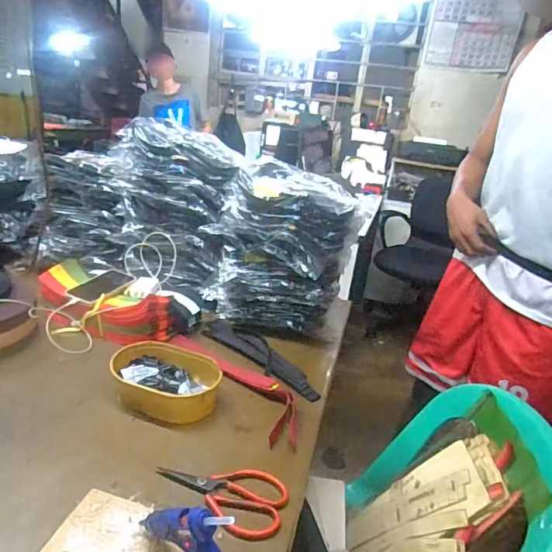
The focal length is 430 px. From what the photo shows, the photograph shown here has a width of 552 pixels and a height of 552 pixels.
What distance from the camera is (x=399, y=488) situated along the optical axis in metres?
0.811

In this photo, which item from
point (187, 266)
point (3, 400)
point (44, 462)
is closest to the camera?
point (44, 462)

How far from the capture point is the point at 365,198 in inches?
100.37

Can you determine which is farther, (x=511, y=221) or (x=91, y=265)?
(x=91, y=265)

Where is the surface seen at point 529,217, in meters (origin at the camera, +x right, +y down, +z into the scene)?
(0.490, -0.113, 0.833)

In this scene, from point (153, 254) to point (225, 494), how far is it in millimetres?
584

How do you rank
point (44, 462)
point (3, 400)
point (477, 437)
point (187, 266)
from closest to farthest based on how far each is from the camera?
1. point (44, 462)
2. point (3, 400)
3. point (477, 437)
4. point (187, 266)

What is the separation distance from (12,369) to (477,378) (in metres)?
0.957

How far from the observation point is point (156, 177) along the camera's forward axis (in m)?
0.915

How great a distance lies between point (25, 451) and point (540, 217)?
94.6cm

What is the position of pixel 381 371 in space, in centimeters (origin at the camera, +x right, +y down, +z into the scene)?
(56.5, 51.5, 232.1)

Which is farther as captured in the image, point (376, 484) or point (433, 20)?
point (433, 20)

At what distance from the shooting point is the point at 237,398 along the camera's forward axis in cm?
75.4

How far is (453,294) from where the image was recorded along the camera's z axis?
1.011m

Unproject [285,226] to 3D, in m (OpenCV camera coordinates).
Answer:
(0.020, -0.099, 0.869)

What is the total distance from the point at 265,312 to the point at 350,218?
27.4cm

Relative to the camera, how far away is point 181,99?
2.404 m

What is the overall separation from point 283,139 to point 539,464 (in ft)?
6.498

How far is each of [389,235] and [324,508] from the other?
1.796 metres

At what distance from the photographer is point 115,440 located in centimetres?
63.4

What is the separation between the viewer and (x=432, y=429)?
2.903 ft

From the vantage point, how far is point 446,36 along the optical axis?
241.9cm
